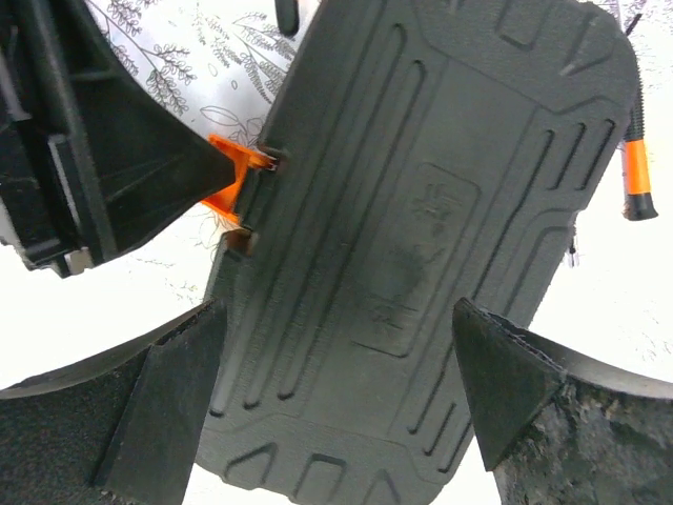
If the robot picked up the orange latch, would it need to carry it left or right to reach the black tool case located at <445, 134>?
[A] right
[B] left
=> A
Will moving the gripper forward by 6 inches undershoot the orange latch at the fingertips?
[A] No
[B] Yes
=> A
